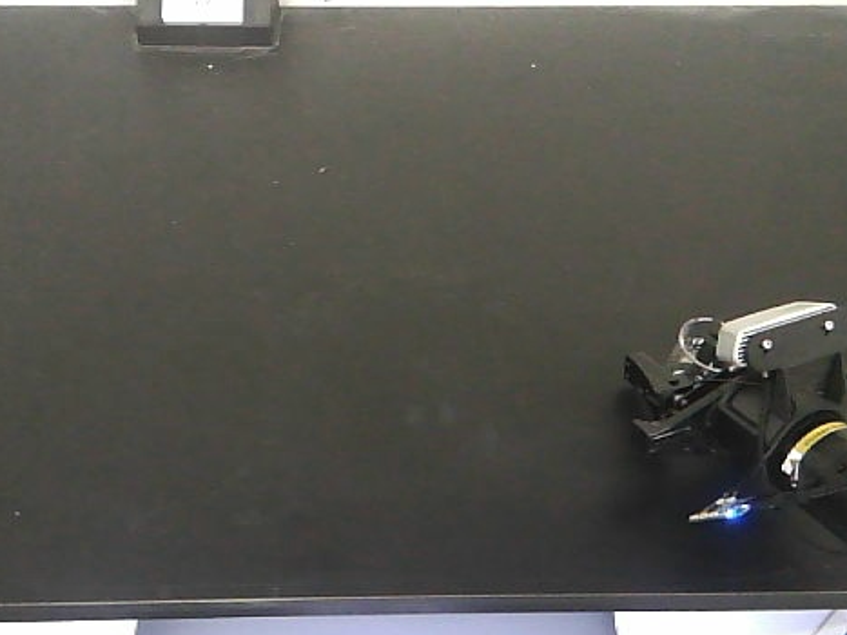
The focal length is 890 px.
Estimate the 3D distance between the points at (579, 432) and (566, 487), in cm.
5.1
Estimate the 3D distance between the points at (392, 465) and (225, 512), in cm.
11.9
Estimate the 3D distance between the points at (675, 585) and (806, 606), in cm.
21.9
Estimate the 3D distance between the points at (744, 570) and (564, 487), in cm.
12.5
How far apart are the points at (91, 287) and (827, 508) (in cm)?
57.2
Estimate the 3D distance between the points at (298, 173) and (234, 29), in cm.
24.7
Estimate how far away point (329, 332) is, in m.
0.71
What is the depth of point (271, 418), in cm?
65.2
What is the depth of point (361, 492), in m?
0.61
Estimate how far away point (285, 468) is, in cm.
62.4
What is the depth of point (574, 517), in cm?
59.6
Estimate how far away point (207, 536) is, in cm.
58.8
